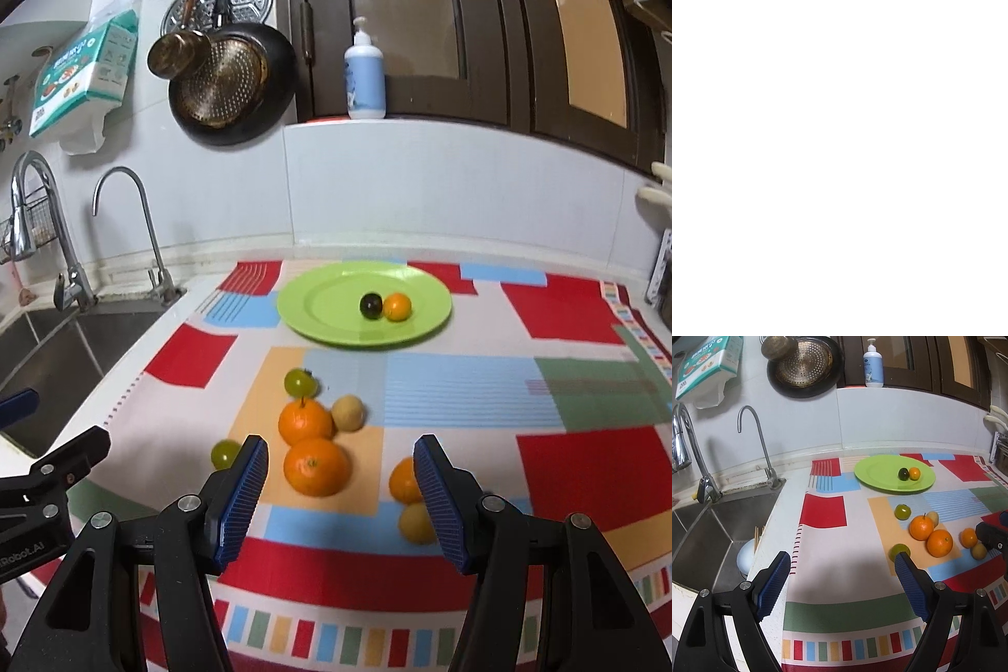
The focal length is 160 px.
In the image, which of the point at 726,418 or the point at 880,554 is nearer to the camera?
the point at 880,554

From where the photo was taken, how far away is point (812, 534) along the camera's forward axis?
25.6 cm

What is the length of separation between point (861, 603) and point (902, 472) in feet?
0.997

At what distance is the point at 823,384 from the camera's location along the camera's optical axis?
13.85 inches

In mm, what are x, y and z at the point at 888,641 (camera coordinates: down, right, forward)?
(146, 52, 117)

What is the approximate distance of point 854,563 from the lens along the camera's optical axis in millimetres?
209

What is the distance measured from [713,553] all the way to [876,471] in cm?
62.3

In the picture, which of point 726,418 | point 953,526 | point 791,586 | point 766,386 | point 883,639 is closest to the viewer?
point 883,639

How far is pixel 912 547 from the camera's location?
21.6cm

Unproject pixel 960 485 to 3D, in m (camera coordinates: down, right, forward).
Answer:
(-0.054, 0.329, 0.341)

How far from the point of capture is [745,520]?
0.487 m

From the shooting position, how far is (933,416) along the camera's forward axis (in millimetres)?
422

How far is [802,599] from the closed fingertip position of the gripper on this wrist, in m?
0.100

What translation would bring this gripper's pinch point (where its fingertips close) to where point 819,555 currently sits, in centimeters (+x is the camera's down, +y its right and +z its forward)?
(3.5, -3.2, 9.5)

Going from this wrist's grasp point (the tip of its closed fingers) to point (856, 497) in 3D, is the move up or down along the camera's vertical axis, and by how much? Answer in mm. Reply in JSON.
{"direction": "up", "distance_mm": 53}

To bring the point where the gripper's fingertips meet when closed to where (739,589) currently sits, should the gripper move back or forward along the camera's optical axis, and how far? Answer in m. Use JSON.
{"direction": "back", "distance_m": 0.067}

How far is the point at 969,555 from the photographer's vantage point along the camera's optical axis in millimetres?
181

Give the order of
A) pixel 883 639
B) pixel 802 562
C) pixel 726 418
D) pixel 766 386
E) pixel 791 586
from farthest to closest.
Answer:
pixel 726 418 > pixel 766 386 > pixel 802 562 > pixel 791 586 > pixel 883 639

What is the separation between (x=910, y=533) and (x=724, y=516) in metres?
0.590

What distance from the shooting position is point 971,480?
14.25 inches

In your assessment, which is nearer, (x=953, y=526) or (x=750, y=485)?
(x=953, y=526)

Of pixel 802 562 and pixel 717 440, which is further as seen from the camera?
pixel 717 440

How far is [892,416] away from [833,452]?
228 mm

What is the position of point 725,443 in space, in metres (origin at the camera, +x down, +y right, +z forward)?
(-0.228, -0.420, 0.441)

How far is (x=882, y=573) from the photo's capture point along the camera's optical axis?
190 mm

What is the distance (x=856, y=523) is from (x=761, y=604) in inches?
8.90

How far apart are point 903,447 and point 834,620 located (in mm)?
519
